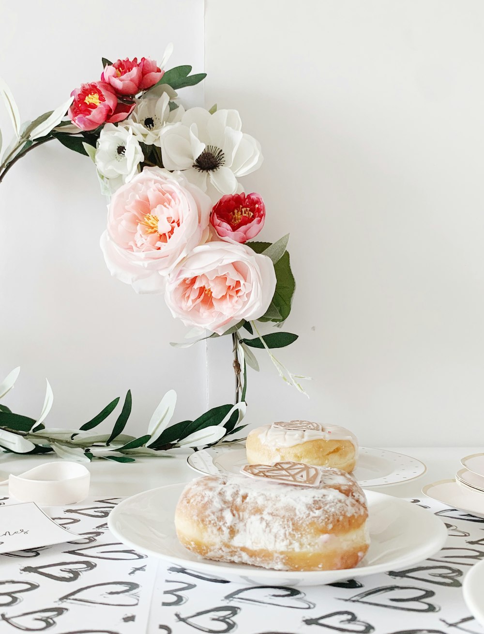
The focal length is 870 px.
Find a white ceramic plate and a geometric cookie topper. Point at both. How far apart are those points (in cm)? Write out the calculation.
White ceramic plate: at (384, 552), depth ≈ 48.6 cm
Geometric cookie topper: at (285, 473), depth ≈ 49.7 cm
Gap in the image plane ≈ 6.9 cm
Depth gap = 49.7 - 48.6 = 1.1 cm
Straight-line distance = sqrt(gap in the image plane^2 + depth gap^2) = sqrt(6.9^2 + 1.1^2) = 7.0 cm
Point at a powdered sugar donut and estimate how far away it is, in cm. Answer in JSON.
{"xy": [276, 519], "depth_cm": 46.6}
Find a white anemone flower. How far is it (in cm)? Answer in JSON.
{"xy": [211, 151], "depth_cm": 74.4}
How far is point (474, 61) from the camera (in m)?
0.81
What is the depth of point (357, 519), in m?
0.47
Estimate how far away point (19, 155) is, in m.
0.77
